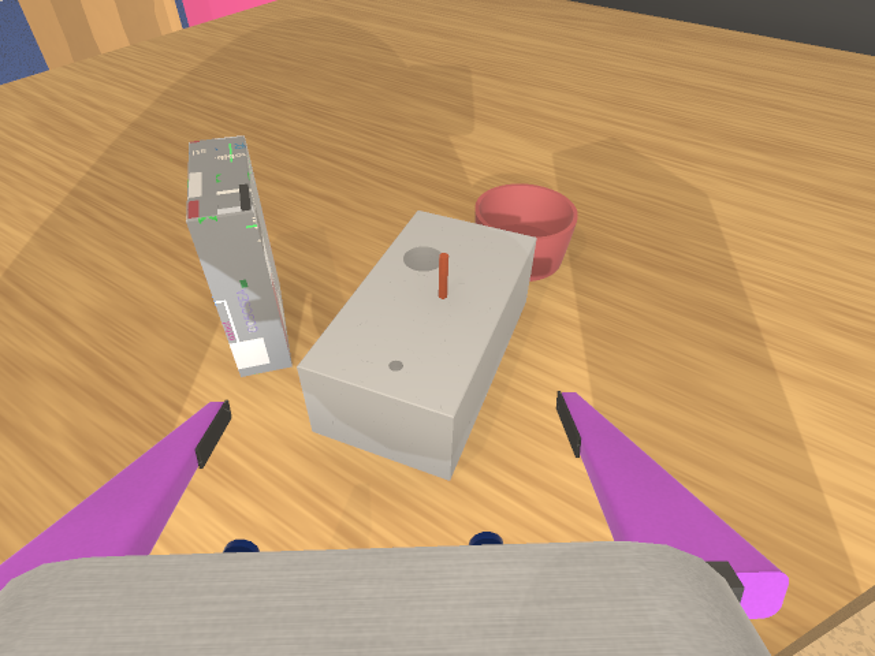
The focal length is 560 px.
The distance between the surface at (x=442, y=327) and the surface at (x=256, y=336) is 0.090 m.
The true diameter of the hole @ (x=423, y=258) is 0.020 m.
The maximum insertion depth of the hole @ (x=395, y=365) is 0.004 m.
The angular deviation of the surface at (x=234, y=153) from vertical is 90 degrees.
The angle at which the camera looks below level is 44 degrees.
